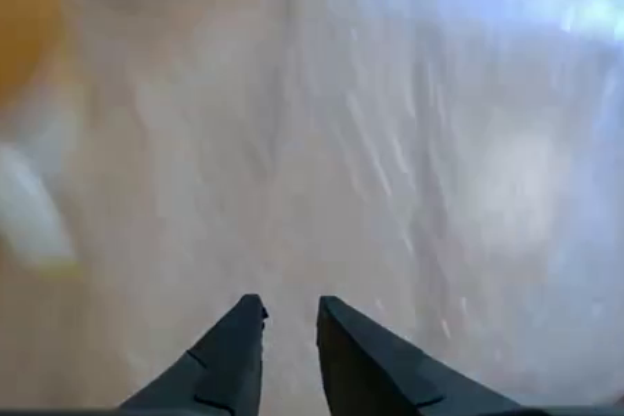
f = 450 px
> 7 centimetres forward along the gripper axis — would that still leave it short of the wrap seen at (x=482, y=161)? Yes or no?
Yes.
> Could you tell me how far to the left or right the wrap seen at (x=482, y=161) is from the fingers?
Right: 11.4 centimetres.
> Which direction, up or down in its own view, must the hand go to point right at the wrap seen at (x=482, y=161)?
Up.
